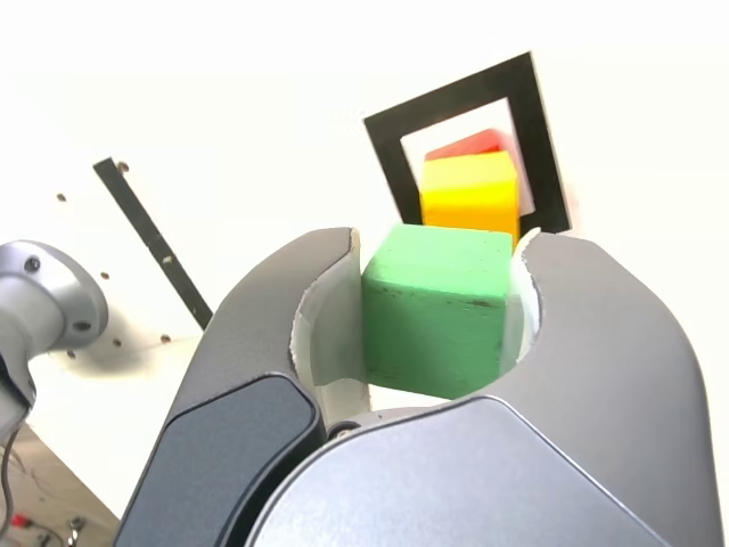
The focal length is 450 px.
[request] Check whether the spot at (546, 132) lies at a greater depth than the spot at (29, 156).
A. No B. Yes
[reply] A
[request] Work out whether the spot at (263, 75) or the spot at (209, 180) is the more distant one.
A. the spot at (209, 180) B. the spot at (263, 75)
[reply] A
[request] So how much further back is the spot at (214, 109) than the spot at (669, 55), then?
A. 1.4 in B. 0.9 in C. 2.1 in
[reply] C
